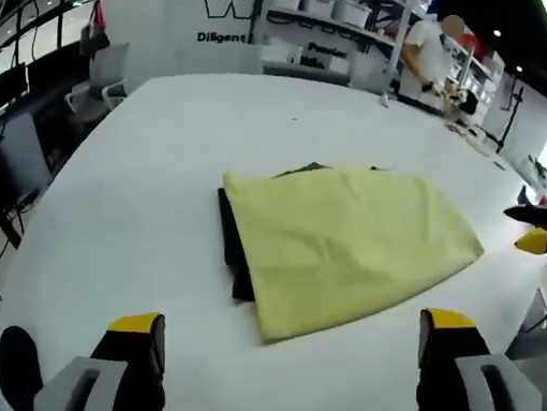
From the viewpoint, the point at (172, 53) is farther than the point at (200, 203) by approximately 1602 millimetres.
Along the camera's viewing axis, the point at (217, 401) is 112 millimetres out.
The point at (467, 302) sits 189 millimetres from the camera.
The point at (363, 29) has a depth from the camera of 1619 millimetres.
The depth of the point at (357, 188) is 319 millimetres.
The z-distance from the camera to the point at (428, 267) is 224 millimetres.
